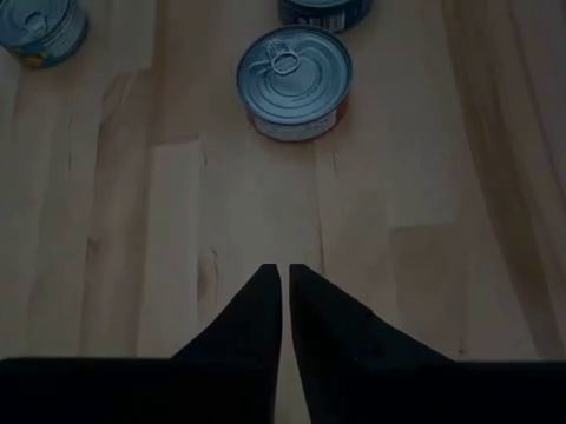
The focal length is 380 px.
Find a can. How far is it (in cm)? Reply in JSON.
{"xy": [296, 64], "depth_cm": 28.5}
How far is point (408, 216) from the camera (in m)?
0.269
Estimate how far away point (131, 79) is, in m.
0.348
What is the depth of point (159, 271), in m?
0.290
